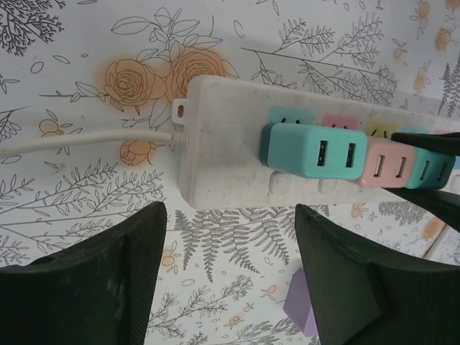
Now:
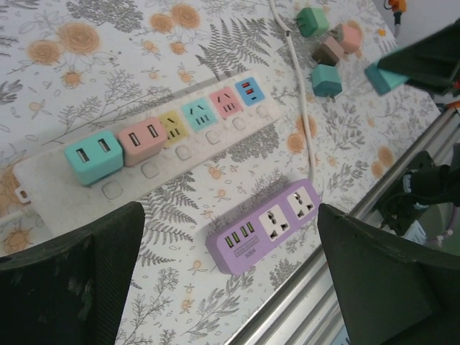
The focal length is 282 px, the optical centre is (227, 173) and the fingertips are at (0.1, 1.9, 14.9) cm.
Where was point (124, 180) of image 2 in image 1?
[299, 177]
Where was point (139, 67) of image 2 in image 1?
[395, 30]
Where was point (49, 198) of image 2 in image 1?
[216, 149]
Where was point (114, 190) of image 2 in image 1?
[283, 184]
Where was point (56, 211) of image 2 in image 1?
[213, 172]
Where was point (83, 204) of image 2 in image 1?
[243, 181]
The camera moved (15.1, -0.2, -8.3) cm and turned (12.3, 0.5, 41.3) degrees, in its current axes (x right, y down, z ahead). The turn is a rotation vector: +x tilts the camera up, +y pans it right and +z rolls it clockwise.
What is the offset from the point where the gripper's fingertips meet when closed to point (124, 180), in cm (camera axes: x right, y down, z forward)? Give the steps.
In image 1: (299, 177)
Lens distortion: small
Without the rotation = (299, 177) rotated by (-12.3, -0.5, -41.3) degrees = (303, 185)
Disparity in x = 303 - 124 = 179 px
Pixels from centre = 303 - 227 = 76 px
Depth = (focal length * move right - pixels from centre * move ahead) / disparity = (282 * 15.1 - 76 * (-8.3)) / 179 = (4258.2 - (-630.8)) / 179 = 4889 / 179 = 27.3 cm
Right of the camera = (x - centre x) * depth / focal length = (124 - 227) * 27.3 / 282 = -10.0 cm
Down from the camera = (y - centre y) * depth / focal length = (180 - 173) * 27.3 / 282 = 0.7 cm
Offset = (right, down, depth) - fingertips = (-10.0, 0.7, 27.3) - (0.1, 1.9, 14.9) = (-10.1, -1.2, 12.4) cm
If I closed now, would that point be between the fingertips? no
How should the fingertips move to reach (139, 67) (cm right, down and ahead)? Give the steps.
In image 1: (395, 30)
Lens distortion: small
Without the rotation = (395, 30) rotated by (-12.3, -0.5, -41.3) degrees = (273, 32)
Disparity in x = 273 - 139 = 134 px
Pixels from centre = 273 - 227 = 46 px
Depth = (focal length * move right - pixels from centre * move ahead) / disparity = (282 * 15.1 - 46 * (-8.3)) / 134 = (4258.2 - (-381.8)) / 134 = 4640 / 134 = 34.6 cm
Right of the camera = (x - centre x) * depth / focal length = (139 - 227) * 34.6 / 282 = -10.8 cm
Down from the camera = (y - centre y) * depth / focal length = (67 - 173) * 34.6 / 282 = -13.0 cm
Offset = (right, down, depth) - fingertips = (-10.8, -13.0, 34.6) - (0.1, 1.9, 14.9) = (-10.9, -14.9, 19.7) cm
If I closed now, would that point be between the fingertips? no
